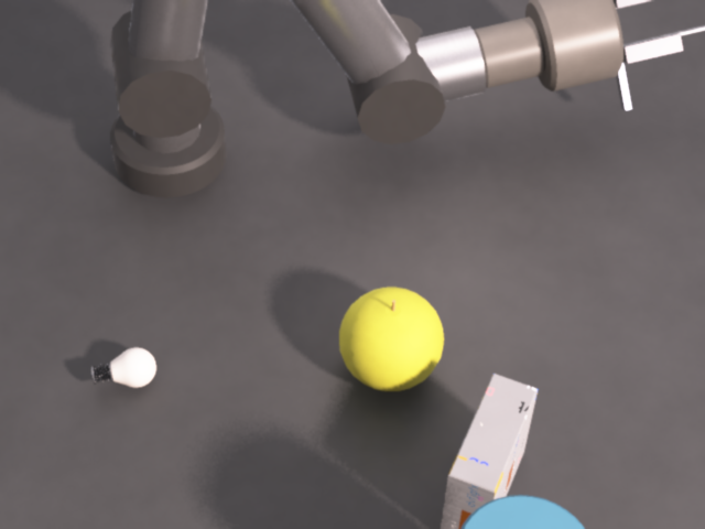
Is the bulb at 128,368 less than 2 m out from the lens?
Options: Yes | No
Yes
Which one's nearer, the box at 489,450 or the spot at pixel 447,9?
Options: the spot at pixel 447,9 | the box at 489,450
the box at 489,450
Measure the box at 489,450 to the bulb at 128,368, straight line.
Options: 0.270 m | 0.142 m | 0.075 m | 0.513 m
0.270 m
